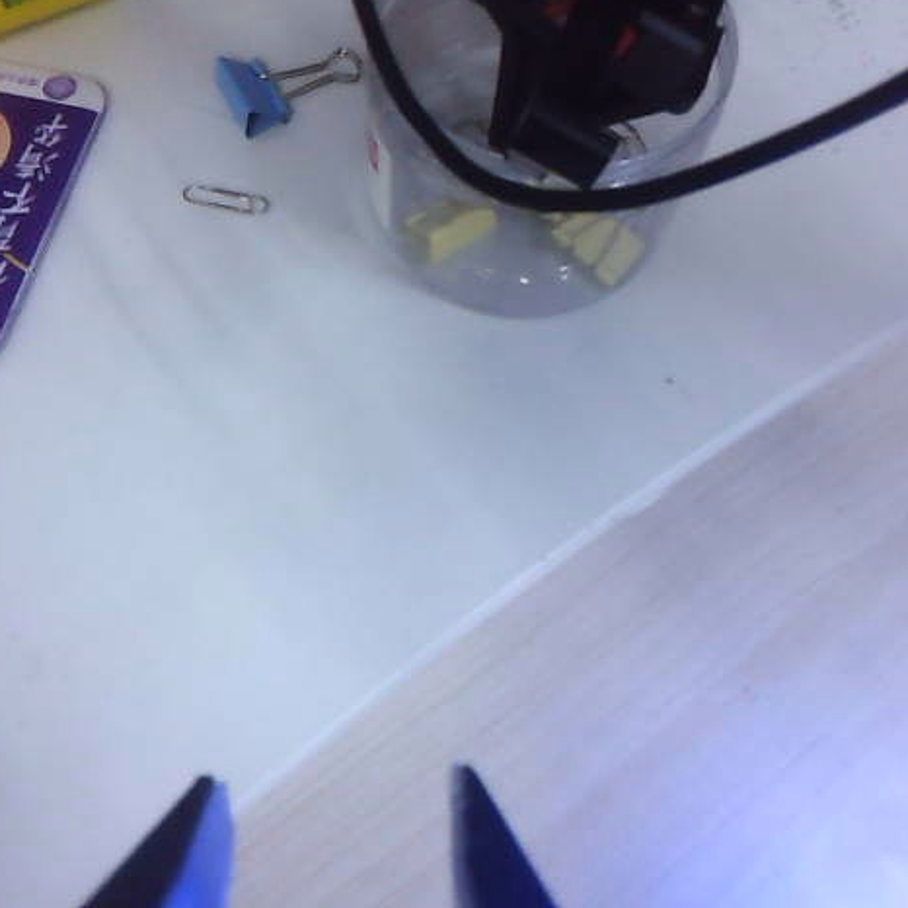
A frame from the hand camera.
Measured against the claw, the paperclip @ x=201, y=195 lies left.
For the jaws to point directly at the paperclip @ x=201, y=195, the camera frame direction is up.
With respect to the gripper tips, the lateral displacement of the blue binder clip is 4.9 cm left.
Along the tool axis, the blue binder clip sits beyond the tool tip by 24.6 cm.
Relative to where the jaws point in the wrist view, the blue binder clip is 3.7 cm up.
